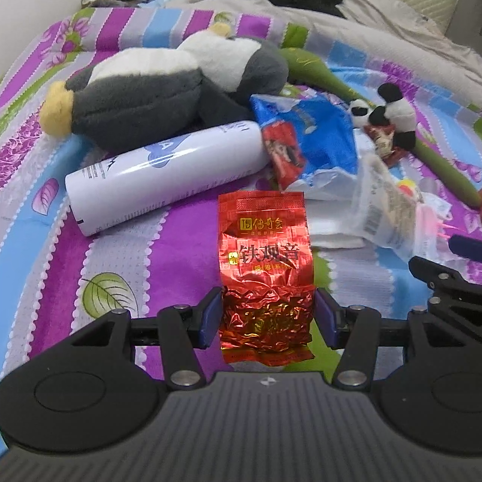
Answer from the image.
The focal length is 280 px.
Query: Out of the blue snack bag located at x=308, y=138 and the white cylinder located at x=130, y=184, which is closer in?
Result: the white cylinder
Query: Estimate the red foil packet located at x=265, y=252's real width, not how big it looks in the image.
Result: 5.1 cm
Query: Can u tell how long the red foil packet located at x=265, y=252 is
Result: 10.0 cm
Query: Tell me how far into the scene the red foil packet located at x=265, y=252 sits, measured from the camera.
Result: 15.8 cm
